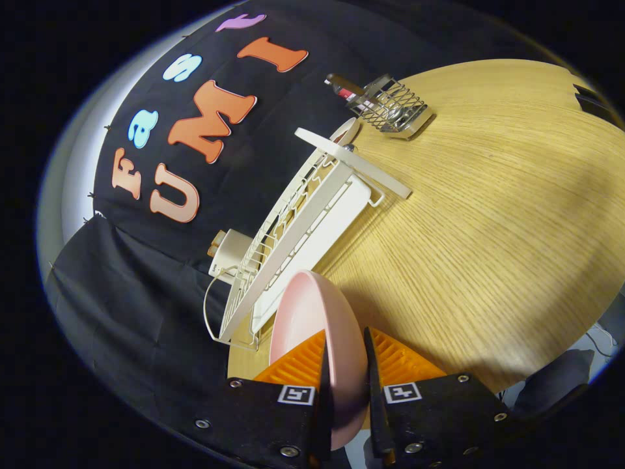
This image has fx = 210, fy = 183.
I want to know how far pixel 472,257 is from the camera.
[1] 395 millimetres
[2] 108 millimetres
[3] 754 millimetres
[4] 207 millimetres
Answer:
[2] 108 millimetres
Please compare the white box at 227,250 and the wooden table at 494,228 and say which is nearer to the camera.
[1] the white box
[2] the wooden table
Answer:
[2] the wooden table
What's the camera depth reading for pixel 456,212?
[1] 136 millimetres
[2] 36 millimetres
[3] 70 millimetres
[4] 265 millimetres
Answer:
[1] 136 millimetres
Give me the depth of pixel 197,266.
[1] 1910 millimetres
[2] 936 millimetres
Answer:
[2] 936 millimetres
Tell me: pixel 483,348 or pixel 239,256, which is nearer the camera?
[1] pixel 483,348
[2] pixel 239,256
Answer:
[1] pixel 483,348
